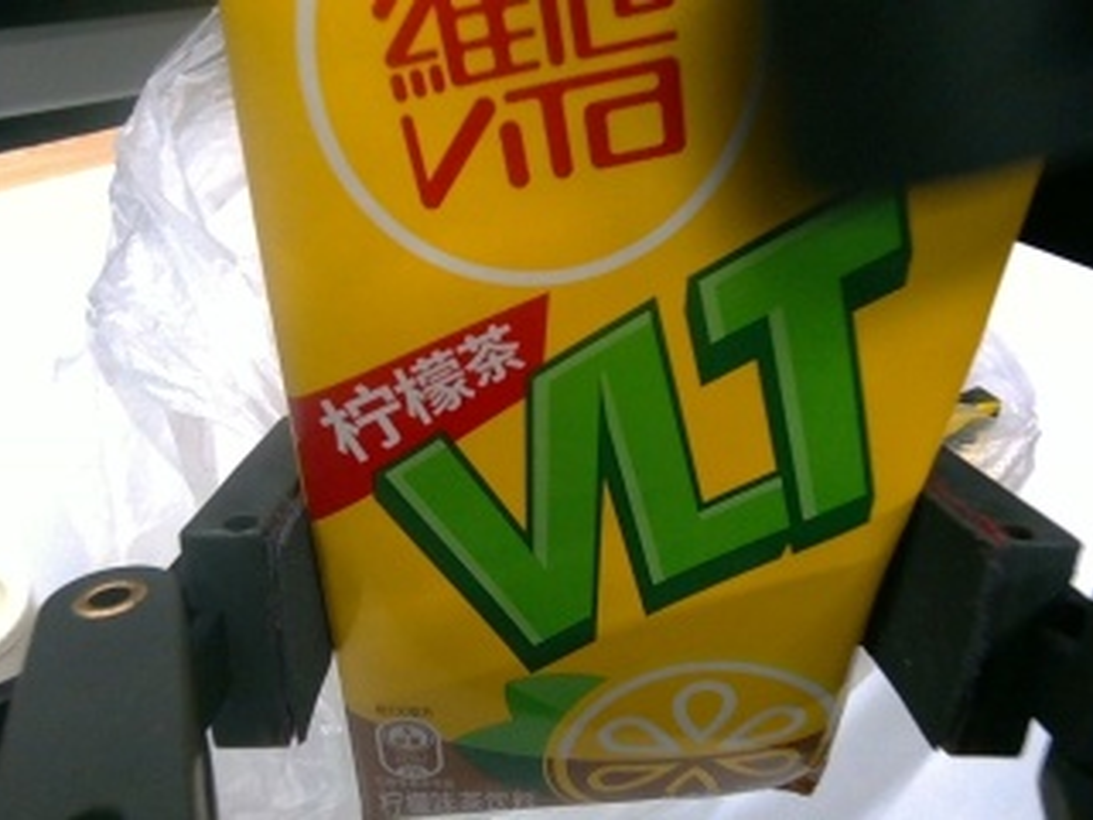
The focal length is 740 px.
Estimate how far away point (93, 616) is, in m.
0.062
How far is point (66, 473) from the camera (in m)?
0.237
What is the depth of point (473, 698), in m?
0.082
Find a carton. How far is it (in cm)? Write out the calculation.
Position in the image: (630, 343)
Opposite edges: (293, 410), (964, 363)
Size in the image = sqrt((964 - 293)^2 + (410 - 363)^2) = 673 px
Actual size ≈ 6.0 cm
Depth = focal length * actual size / size in the image = 740 * 6.0 / 673 = 6.6 cm
